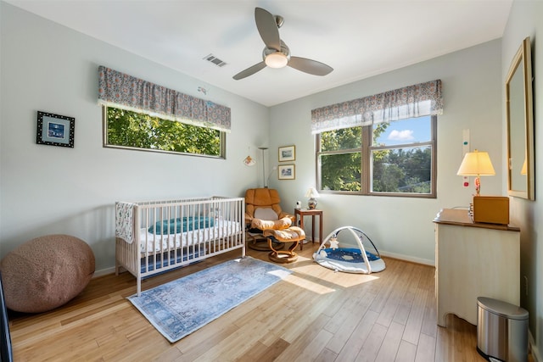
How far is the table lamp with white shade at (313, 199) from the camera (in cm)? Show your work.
Opposite edges: (311, 187), (314, 209)
Real span ≈ 37.9 cm
Span in pixels = sqrt((314 - 311)^2 + (209 - 187)^2) = 22 px
Focal length ≈ 220 px
Depth = focal length * real span / span in pixels = 220 * 37.9 / 22 = 379.0 cm
